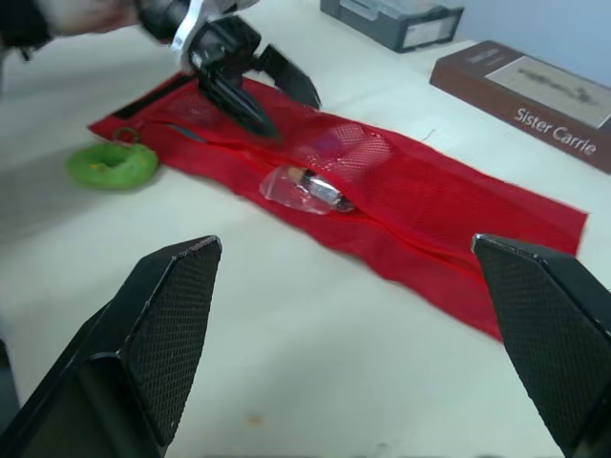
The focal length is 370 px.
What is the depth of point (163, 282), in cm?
6.8
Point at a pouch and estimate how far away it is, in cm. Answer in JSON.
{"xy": [423, 204], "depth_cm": 34.0}
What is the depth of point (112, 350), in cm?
5.5
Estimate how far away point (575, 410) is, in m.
0.06
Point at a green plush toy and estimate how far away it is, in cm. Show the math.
Position in the image: (107, 166)
Opposite edges: (66, 166), (158, 166)
Span in the image = 158 − 66 = 92 px
True span ≈ 8.1 cm
Depth = focal length × true span / span in the image = 370 × 8.1 / 92 = 32.6 cm
